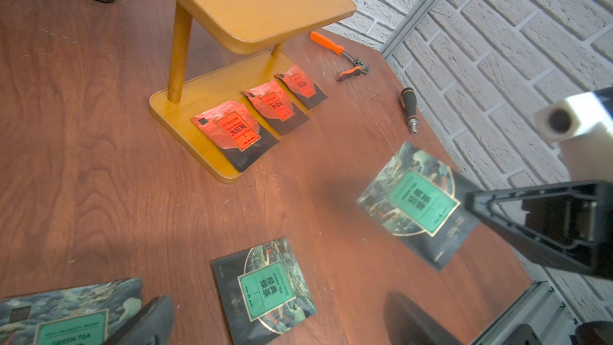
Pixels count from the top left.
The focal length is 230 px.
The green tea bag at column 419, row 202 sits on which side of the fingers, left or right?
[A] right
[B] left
[A]
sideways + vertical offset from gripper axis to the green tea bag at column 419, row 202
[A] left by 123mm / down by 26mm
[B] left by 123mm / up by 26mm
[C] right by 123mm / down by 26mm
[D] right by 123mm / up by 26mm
[C]
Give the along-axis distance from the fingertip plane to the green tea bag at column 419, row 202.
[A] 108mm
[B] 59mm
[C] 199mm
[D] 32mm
[A]
